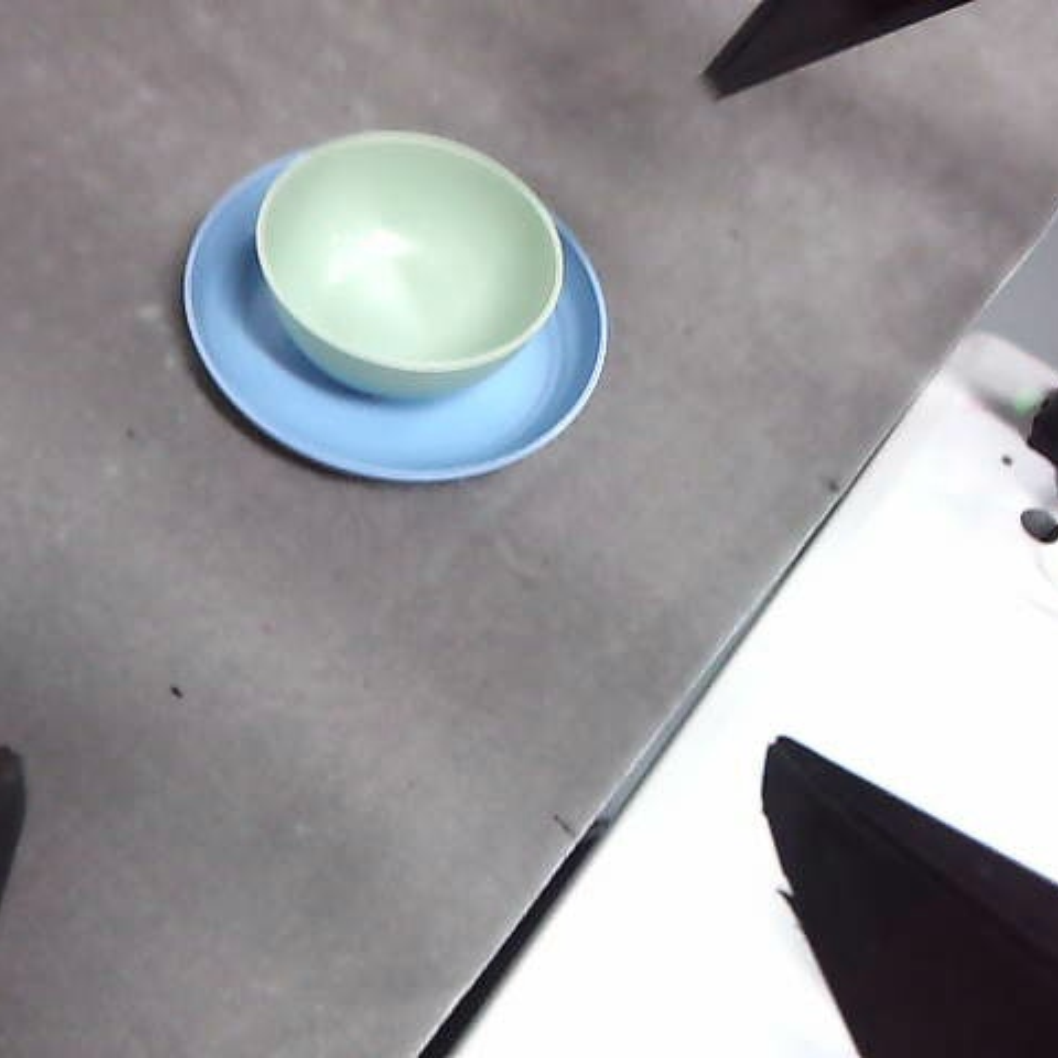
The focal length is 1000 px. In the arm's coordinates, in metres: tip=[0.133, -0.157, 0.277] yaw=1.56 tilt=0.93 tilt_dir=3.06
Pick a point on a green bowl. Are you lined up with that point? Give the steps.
Green bowl: at (408, 252)
Spot straight below the gripper: (332, 1031)
Error right in the image ~ 0.027 m
Error up in the image ~ 0.353 m
Image right, in the arm's axes = (cos(yaw), sin(yaw)) = (cos(1.56), sin(1.56)) = (0.011, 1.000)
Image up, in the arm's axes = (-sin(yaw), cos(yaw)) = (-1.000, 0.011)
Move = error right * image right + error up * image up = 0.027 * (0.011, 1.000) + 0.353 * (-1.000, 0.011) = (-0.353, 0.031) m
Target = tip + move = (0.133, -0.157) + (-0.353, 0.031) = (-0.220, -0.126) m
Length of the move = sqrt((-0.353)**2 + 0.031**2) = 0.354 m
Lined up (within 0.02 m)? 0.354 >= 0.02, so no
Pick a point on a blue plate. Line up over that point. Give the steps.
Blue plate: at (472, 430)
Spot straight below the gripper: (332, 1031)
Error right in the image ~ 0.057 m
Error up in the image ~ 0.248 m
Image right, in the arm's axes = (cos(yaw), sin(yaw)) = (cos(1.56), sin(1.56)) = (0.011, 1.000)
Image up, in the arm's axes = (-sin(yaw), cos(yaw)) = (-1.000, 0.011)
Move = error right * image right + error up * image up = 0.057 * (0.011, 1.000) + 0.248 * (-1.000, 0.011) = (-0.247, 0.060) m
Target = tip + move = (0.133, -0.157) + (-0.247, 0.060) = (-0.114, -0.097) m
Length of the move = sqrt((-0.247)**2 + 0.060**2) = 0.254 m
Lined up already (within 0.02 m)? 0.254 >= 0.02, so no
